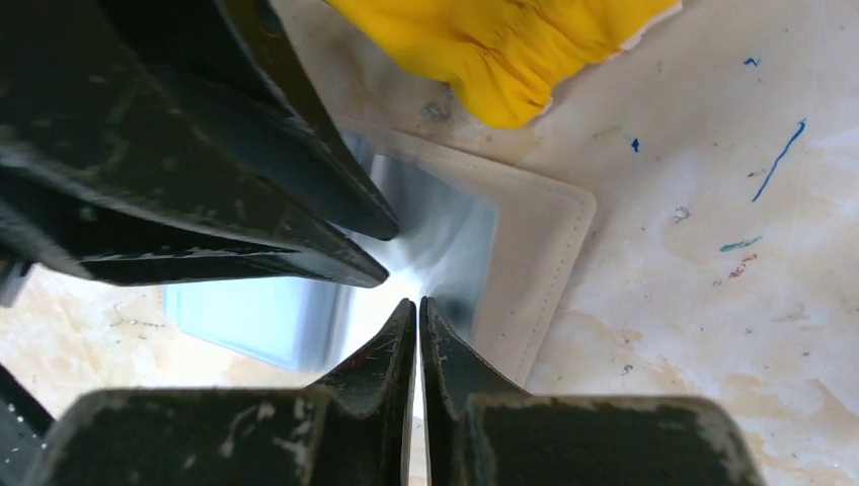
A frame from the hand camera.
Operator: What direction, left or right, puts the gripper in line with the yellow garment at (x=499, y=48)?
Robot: right
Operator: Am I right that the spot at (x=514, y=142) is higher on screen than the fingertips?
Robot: yes
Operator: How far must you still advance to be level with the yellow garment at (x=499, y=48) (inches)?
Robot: 1.5 inches
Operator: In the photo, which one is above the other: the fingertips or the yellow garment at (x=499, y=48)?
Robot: the yellow garment at (x=499, y=48)
